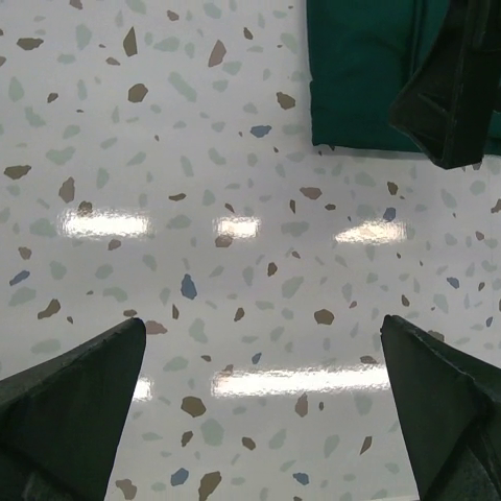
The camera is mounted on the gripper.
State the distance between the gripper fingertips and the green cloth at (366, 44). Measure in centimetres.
31.3 cm.

